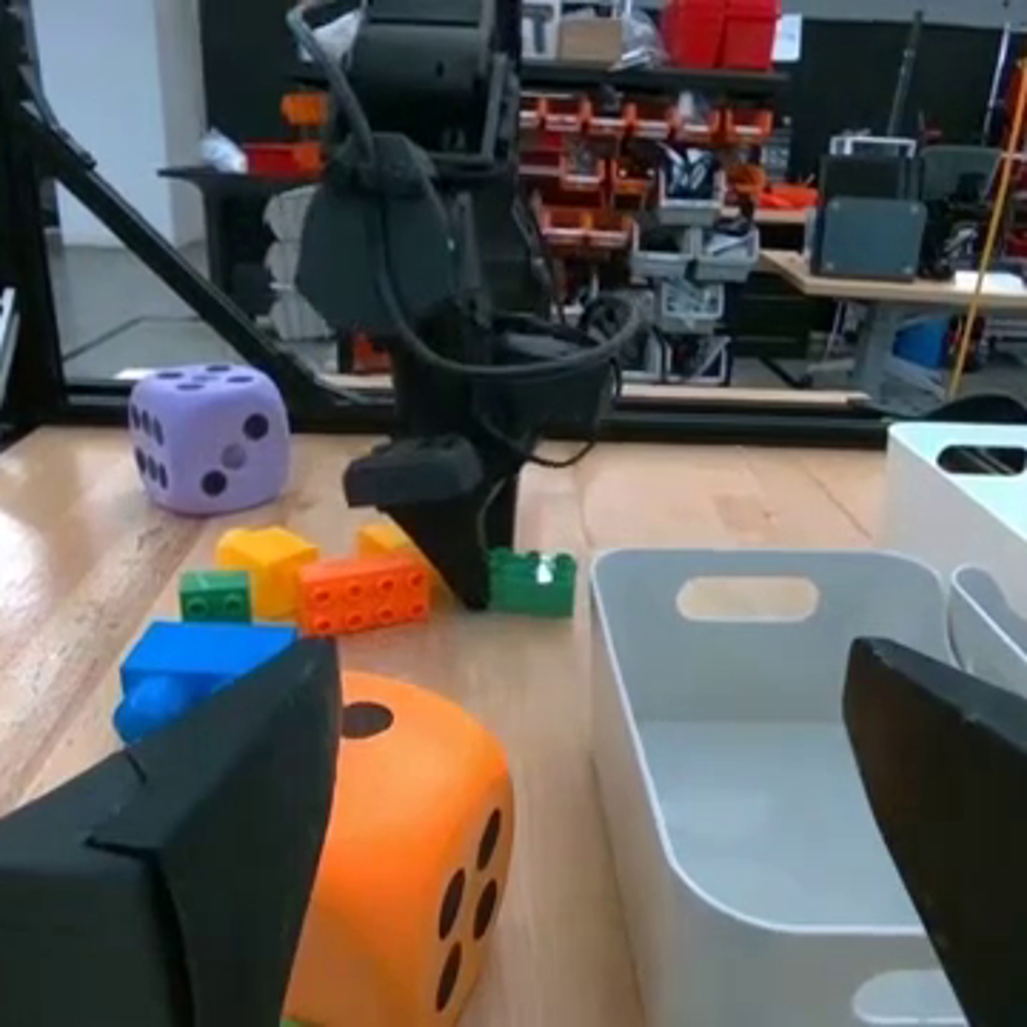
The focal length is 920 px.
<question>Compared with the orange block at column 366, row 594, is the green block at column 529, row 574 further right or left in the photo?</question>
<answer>right</answer>
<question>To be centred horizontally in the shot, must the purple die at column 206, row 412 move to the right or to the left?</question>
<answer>right</answer>
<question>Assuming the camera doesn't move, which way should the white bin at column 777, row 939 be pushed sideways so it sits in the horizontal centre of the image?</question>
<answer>left</answer>
